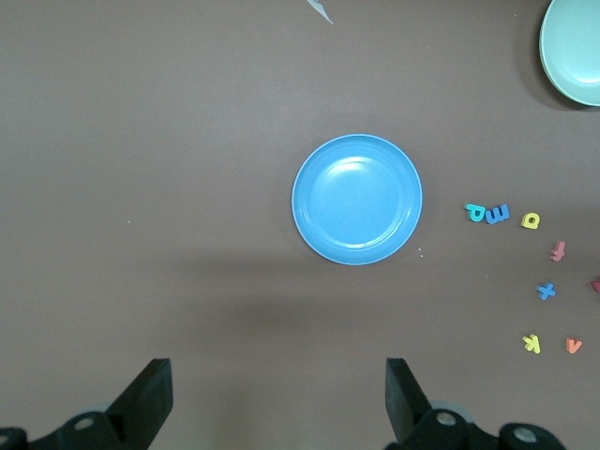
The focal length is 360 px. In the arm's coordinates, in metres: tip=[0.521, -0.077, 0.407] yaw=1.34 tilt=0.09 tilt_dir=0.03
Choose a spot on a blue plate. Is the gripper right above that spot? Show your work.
Blue plate: pixel (357, 194)
Spot straight below the gripper: (289, 221)
Offset right in the image ~ 0.106 m
Offset up in the image ~ 0.040 m
Image right, in the arm's axes = (cos(yaw), sin(yaw)) = (cos(1.34), sin(1.34)) = (0.229, 0.973)
Image up, in the arm's axes = (-sin(yaw), cos(yaw)) = (-0.973, 0.229)
Move = offset right * image right + offset up * image up = 0.106 * (0.229, 0.973) + 0.040 * (-0.973, 0.229) = (-0.015, 0.112) m
Target = tip + move = (0.521, -0.077) + (-0.015, 0.112) = (0.506, 0.035) m
Distance to move = sqrt((-0.015)**2 + 0.112**2) = 0.113 m
Lined up (within 0.02 m)? 0.113 >= 0.02, so no
